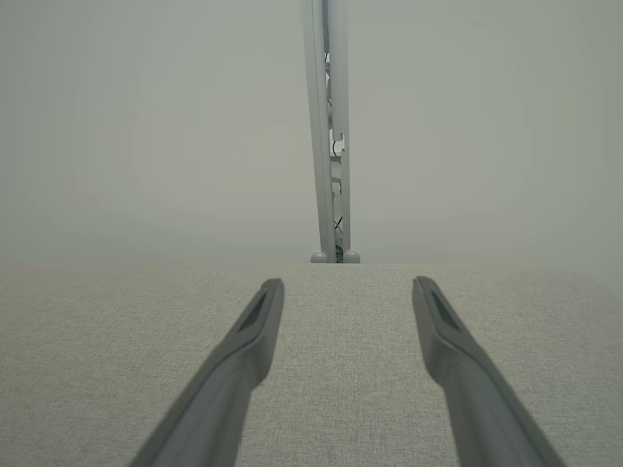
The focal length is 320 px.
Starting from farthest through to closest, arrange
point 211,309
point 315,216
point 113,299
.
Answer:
1. point 315,216
2. point 113,299
3. point 211,309

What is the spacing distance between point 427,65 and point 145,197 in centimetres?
64.7

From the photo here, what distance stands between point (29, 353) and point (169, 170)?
1.603 feet

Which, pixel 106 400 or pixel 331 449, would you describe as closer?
pixel 331 449

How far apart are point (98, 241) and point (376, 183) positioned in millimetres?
673

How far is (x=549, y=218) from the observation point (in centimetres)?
64.2

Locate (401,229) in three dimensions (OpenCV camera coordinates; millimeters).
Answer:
(204, -11, 712)

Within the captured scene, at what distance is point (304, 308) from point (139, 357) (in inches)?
6.11

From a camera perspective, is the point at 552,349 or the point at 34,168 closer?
the point at 552,349

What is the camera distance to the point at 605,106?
21.55 inches

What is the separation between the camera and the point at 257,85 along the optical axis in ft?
2.107

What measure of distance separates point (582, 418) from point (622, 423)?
2.9cm

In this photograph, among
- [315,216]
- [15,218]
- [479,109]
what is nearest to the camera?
[479,109]

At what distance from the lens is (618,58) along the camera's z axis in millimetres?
516

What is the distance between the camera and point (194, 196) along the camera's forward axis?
29.19 inches

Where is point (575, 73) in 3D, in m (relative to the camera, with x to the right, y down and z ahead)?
(0.475, -0.291, 0.540)

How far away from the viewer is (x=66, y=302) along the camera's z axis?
392 mm

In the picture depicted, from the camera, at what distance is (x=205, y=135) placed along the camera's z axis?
2.263 feet

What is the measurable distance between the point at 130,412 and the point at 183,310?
12.7cm

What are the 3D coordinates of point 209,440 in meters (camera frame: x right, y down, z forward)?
(-0.019, 0.038, 0.057)

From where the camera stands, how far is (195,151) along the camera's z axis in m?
0.705

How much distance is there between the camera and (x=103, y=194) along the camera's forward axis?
76.5cm

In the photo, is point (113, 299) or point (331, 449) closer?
point (331, 449)
